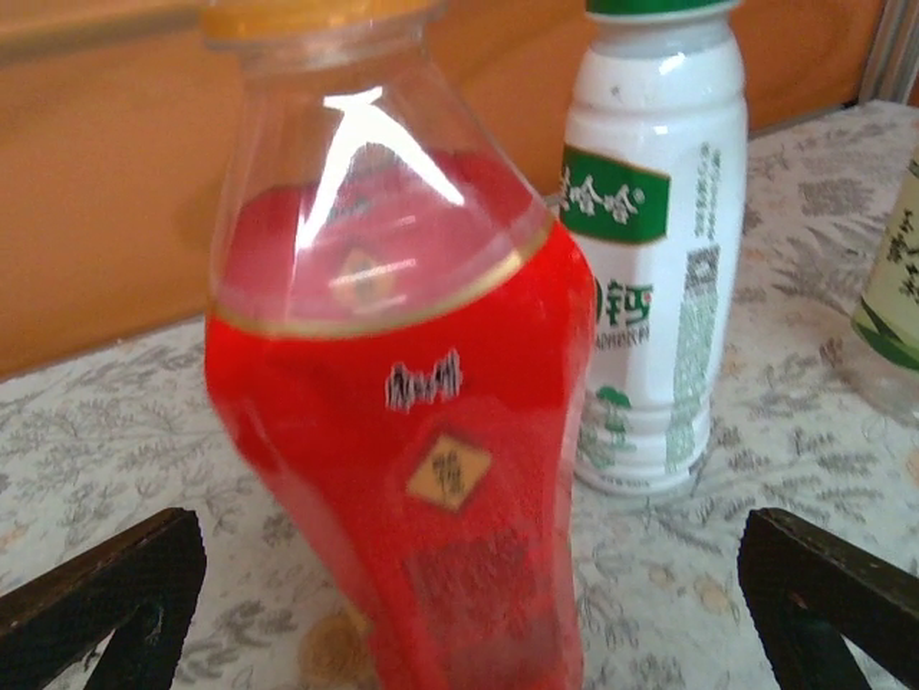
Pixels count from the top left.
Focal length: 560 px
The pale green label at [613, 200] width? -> 3.3 centimeters
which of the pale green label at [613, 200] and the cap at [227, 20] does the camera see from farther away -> the pale green label
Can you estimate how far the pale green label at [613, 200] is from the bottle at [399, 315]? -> 11.4 centimeters
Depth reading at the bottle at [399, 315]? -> 7.0 centimeters
